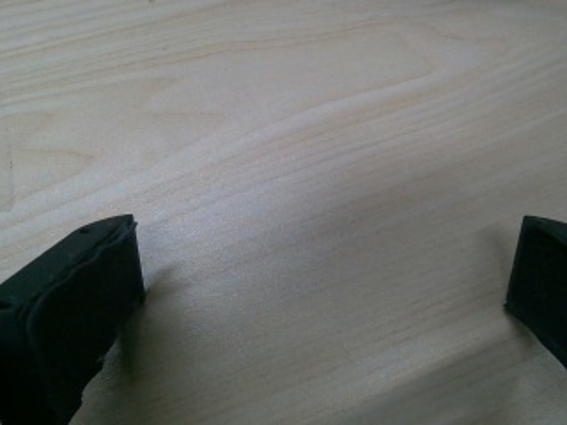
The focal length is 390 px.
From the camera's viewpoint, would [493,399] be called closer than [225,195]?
Yes

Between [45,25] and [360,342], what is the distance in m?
0.159

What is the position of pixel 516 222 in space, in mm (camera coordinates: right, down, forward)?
(68, 3, 109)

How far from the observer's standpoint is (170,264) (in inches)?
4.18

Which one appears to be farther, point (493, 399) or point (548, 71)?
point (548, 71)

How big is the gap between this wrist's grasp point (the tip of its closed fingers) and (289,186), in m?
0.019

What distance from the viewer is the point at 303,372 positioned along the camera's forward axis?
94 millimetres

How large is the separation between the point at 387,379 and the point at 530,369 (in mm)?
36

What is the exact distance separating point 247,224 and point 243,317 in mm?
26

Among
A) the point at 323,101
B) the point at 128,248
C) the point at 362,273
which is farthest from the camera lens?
the point at 323,101

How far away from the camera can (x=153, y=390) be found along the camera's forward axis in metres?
0.093

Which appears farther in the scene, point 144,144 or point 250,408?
point 144,144

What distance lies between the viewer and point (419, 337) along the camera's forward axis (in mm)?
97

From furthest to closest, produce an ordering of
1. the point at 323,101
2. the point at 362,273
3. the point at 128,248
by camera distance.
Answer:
the point at 323,101
the point at 362,273
the point at 128,248

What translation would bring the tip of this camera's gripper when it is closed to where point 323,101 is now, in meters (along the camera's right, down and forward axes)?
(0.001, -0.045, 0.016)

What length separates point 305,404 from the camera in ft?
0.298

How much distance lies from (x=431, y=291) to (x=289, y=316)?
38mm

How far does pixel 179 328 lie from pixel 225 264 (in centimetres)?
2.0

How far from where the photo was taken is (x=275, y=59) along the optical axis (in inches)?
5.41

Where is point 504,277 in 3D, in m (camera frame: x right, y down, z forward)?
(0.060, 0.018, 0.103)

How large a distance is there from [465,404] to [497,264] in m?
0.038

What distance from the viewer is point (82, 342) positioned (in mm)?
67

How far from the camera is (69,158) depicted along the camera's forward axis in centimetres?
12.1

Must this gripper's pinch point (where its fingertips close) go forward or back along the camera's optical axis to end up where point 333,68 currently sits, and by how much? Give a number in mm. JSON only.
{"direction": "forward", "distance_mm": 22}

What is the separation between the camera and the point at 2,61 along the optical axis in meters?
0.139

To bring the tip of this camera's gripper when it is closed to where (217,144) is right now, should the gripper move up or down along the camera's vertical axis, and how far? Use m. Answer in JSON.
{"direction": "up", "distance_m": 0.029}

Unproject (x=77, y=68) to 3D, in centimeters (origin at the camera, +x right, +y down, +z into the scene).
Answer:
(-7.3, -5.1, 13.7)
